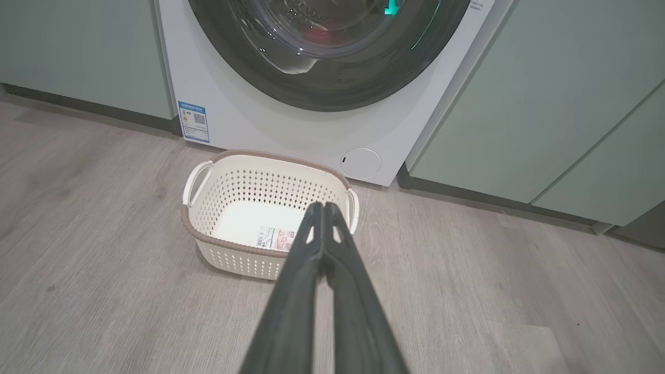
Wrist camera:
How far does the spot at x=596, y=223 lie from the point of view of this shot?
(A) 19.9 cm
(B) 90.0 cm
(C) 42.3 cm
(B) 90.0 cm
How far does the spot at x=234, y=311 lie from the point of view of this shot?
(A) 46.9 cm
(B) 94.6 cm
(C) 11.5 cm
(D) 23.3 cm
(A) 46.9 cm
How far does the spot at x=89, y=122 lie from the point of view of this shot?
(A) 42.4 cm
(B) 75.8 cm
(B) 75.8 cm
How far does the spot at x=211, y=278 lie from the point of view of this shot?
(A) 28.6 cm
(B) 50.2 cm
(B) 50.2 cm
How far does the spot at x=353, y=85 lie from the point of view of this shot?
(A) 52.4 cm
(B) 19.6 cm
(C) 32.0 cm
(A) 52.4 cm
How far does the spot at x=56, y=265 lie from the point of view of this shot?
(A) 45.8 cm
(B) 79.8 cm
(A) 45.8 cm
